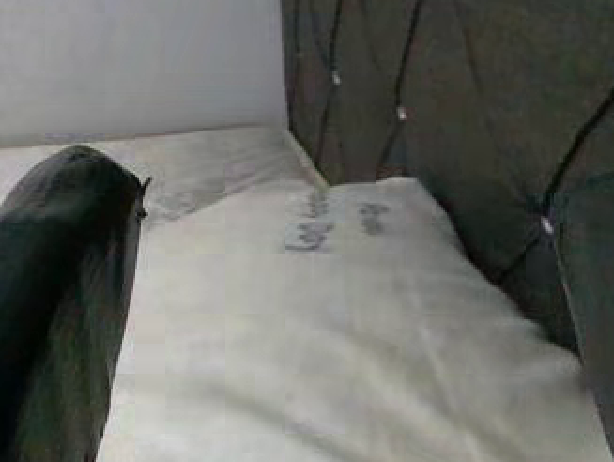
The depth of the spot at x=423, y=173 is 26.5in.
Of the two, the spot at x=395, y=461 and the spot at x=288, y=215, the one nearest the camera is the spot at x=395, y=461.
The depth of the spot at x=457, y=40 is 22.2in.
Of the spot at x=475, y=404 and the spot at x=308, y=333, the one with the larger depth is the spot at x=308, y=333.
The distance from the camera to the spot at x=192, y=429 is 13.1in.
